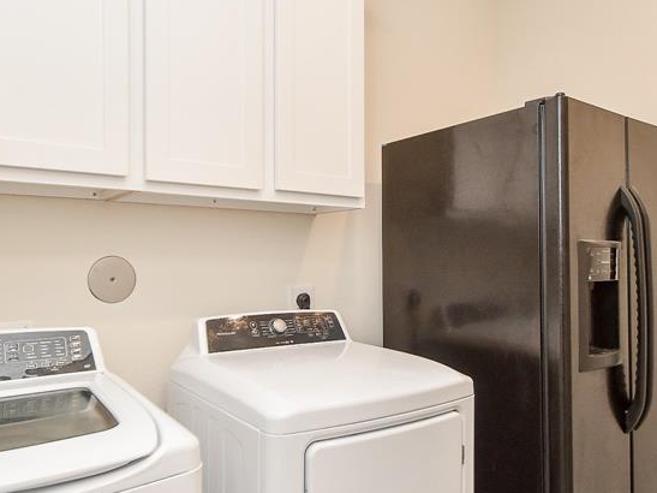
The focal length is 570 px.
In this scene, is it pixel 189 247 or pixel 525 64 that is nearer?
pixel 189 247

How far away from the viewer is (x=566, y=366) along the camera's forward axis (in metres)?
1.66

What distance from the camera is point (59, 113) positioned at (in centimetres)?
140

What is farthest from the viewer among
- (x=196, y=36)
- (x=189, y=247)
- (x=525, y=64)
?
(x=525, y=64)

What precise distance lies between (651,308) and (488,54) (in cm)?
172

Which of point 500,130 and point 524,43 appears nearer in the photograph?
point 500,130

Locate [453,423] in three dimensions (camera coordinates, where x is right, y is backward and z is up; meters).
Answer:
(0.34, -1.53, -0.48)

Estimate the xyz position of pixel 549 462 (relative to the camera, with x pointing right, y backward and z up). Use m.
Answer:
(0.66, -1.68, -0.64)

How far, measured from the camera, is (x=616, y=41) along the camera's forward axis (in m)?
2.55

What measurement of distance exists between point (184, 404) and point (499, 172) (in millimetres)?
1221

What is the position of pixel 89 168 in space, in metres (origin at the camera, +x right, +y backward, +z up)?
(-0.61, -1.44, 0.20)

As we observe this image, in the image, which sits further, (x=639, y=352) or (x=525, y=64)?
(x=525, y=64)

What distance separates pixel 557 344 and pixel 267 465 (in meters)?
0.93

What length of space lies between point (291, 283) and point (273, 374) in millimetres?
699

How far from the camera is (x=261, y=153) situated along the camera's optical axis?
1751 millimetres

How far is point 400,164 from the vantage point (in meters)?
2.28

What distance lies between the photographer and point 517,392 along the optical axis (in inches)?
70.1

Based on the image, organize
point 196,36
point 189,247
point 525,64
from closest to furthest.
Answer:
1. point 196,36
2. point 189,247
3. point 525,64

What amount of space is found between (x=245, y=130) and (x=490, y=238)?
0.87m

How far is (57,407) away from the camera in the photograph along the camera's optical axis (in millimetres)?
1316

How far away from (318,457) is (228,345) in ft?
2.11

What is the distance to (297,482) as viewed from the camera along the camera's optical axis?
4.11 feet

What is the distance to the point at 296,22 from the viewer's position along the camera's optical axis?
183 cm
